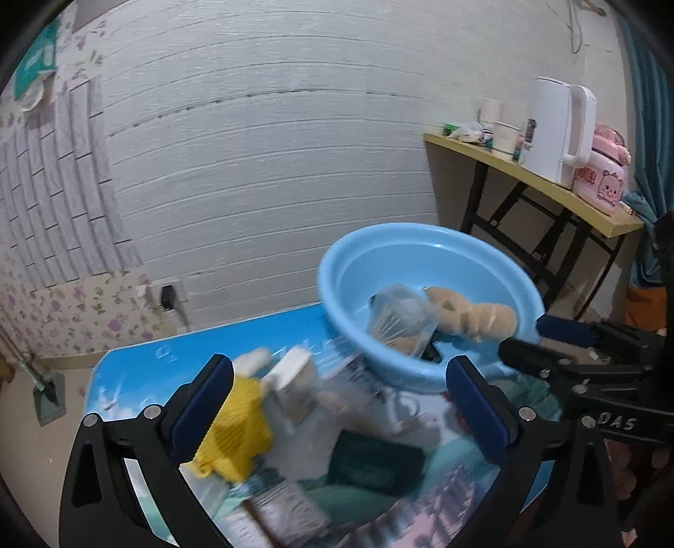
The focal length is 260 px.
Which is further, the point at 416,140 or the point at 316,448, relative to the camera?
the point at 416,140

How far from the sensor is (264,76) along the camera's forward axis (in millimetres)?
446

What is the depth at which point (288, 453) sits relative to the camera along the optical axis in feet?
0.647

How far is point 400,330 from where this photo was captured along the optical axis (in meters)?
0.223

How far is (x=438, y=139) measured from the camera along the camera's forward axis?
608 millimetres

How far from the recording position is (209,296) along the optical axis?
0.771 meters

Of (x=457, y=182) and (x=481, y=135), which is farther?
(x=457, y=182)

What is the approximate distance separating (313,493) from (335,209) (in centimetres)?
68.8

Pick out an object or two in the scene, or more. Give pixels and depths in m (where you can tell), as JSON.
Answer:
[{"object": "white kettle", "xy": [556, 131]}, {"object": "dark green flat pack", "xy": [375, 462], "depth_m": 0.179}, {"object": "yellow-topped folding table", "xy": [527, 177], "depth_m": 0.380}, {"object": "picture-printed table", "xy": [139, 371], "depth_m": 0.250}, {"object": "pink cartoon appliance", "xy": [603, 181]}]

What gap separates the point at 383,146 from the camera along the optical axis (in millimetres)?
650

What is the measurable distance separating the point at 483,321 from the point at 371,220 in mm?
600

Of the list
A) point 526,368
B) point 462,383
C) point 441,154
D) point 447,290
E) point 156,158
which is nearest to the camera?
point 462,383

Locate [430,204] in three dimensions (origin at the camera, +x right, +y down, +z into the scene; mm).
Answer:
(317, -263, 821)

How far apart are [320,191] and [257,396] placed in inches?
24.01

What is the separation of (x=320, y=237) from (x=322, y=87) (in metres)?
0.436

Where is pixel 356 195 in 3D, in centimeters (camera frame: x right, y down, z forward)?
(5.2, -25.0, 72.5)

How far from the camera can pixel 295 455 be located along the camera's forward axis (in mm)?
197

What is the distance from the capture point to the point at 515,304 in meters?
0.259
